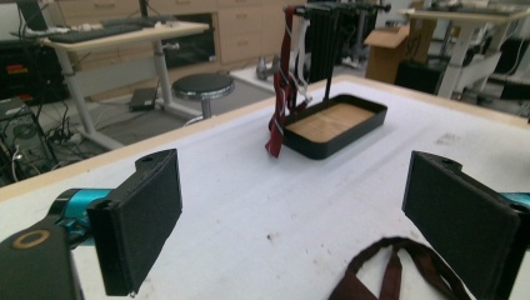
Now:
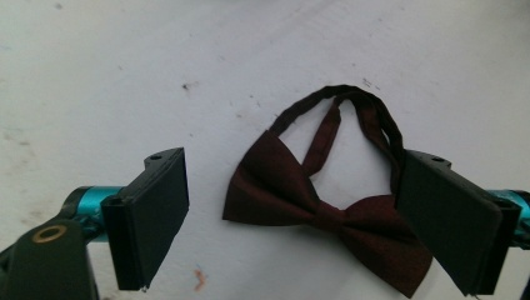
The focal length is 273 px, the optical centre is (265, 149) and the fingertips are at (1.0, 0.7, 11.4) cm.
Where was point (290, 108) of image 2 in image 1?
[358, 255]
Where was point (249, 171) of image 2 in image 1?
out of view
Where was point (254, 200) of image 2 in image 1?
out of view
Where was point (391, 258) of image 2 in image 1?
out of view
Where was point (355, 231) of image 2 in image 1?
out of view
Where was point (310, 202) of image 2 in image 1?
out of view
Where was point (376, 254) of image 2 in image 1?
out of view
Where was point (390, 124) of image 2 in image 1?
[446, 270]
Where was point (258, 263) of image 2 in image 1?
out of view
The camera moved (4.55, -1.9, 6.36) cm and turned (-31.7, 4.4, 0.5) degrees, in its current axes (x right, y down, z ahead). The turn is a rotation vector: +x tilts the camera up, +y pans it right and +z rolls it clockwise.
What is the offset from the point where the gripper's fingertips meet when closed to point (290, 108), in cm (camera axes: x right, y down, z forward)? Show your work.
Match in image 1: (358, 255)
Lens distortion: small
With the camera's turn undone = (358, 255) rotated by (31.7, -4.4, -0.5) degrees = (331, 97)
Shift in x = 331 - 290 = 41 px
Pixels from centre = 331 - 265 = 66 px
Depth = (focal length * move right - pixels from centre * move ahead) / shift = (273 * 4.55 - 66 * 6.36) / 41 = (1242.15 - 419.76) / 41 = 822.39 / 41 = 20.1 cm
Right of the camera = (x - centre x) * depth / focal length = (290 - 265) * 20.1 / 273 = 1.8 cm
Down from the camera = (y - centre y) * depth / focal length = (108 - 149) * 20.1 / 273 = -3.0 cm
Offset = (right, down, depth) - fingertips = (1.8, -3.0, 20.1) - (1.0, 0.7, 11.4) = (0.8, -3.7, 8.7) cm
Between the fingers? no
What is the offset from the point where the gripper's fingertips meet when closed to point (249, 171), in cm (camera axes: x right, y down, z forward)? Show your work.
Match in image 1: out of view, so can't triangulate
Depth ≈ 16.5 cm
Right of the camera = (x - centre x) * depth / focal length = (249 - 265) * 16.5 / 273 = -1.0 cm
Down from the camera = (y - centre y) * depth / focal length = (171 - 149) * 16.5 / 273 = 1.3 cm
Offset = (right, down, depth) - fingertips = (-1.0, 1.3, 16.5) - (1.0, 0.7, 11.4) = (-2.0, 0.6, 5.1) cm
Between the fingers? no
